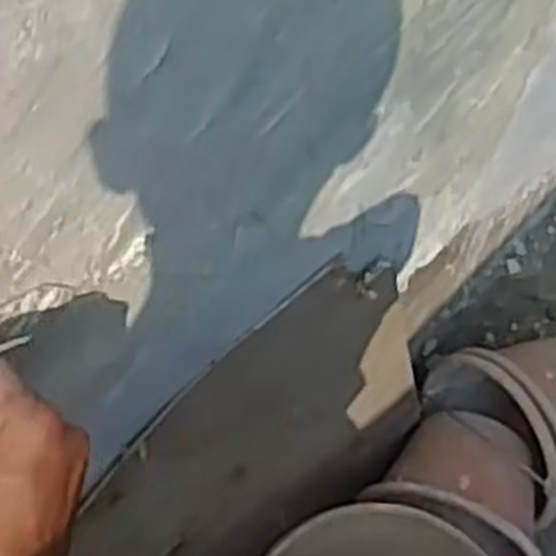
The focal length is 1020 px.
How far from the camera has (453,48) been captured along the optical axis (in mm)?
797

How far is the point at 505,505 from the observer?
1354mm

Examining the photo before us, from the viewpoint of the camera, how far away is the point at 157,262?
0.658 m

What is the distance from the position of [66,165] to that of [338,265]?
0.476 m

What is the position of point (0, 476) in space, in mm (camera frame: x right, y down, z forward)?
(-119, 84, 456)

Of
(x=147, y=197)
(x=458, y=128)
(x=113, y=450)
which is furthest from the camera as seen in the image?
(x=458, y=128)

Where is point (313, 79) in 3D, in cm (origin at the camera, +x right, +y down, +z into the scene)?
(2.2, -12.5, 63.0)

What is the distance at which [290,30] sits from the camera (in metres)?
0.564

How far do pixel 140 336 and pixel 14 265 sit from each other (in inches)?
8.29

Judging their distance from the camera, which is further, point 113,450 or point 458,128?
point 458,128

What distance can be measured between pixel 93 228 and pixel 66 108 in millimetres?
110

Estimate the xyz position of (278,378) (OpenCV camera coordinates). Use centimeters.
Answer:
(0.0, 9.5, 101.9)

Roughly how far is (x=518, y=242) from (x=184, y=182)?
3.608 feet

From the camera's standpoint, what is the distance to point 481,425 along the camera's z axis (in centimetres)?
138.9

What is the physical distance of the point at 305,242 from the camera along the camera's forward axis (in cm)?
84.2

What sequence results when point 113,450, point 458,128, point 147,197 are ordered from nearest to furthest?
point 147,197, point 113,450, point 458,128

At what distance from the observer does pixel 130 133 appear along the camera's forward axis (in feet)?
1.704

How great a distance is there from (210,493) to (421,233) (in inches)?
14.12

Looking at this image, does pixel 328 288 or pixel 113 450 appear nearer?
pixel 113 450

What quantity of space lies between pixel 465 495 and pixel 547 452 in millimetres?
134

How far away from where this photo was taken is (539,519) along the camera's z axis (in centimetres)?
141.5

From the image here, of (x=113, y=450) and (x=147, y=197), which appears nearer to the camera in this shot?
(x=147, y=197)

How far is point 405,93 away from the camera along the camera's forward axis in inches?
30.75
